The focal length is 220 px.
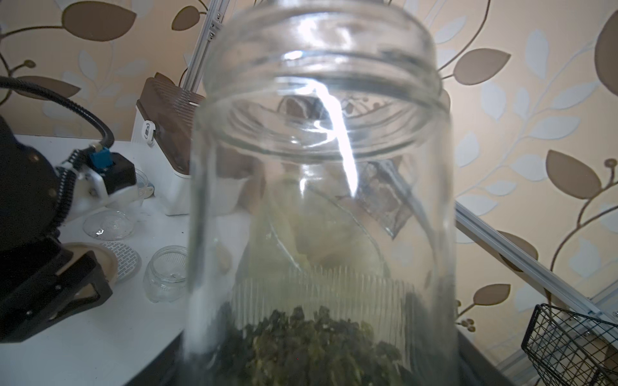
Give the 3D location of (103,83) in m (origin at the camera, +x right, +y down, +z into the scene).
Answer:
(-0.625, -0.291, 0.640)

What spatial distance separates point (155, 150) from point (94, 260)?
1.279 ft

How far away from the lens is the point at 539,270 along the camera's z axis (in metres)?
0.452

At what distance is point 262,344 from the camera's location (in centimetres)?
6.9

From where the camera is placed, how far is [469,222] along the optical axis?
48.9 cm

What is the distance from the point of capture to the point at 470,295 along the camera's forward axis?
523mm

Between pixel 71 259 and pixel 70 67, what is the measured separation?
0.636 meters

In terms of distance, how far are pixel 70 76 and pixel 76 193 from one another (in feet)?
1.926

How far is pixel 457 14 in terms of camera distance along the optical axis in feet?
1.563

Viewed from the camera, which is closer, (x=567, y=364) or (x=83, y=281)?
(x=83, y=281)

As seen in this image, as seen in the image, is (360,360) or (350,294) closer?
(360,360)

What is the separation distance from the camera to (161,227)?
53.0cm

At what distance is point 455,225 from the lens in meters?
0.515

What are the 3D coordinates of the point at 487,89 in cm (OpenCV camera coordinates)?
(37.4, -20.1, 46.5)

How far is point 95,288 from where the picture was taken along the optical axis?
0.860 ft

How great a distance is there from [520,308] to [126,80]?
1.211 metres

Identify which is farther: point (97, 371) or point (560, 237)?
point (560, 237)
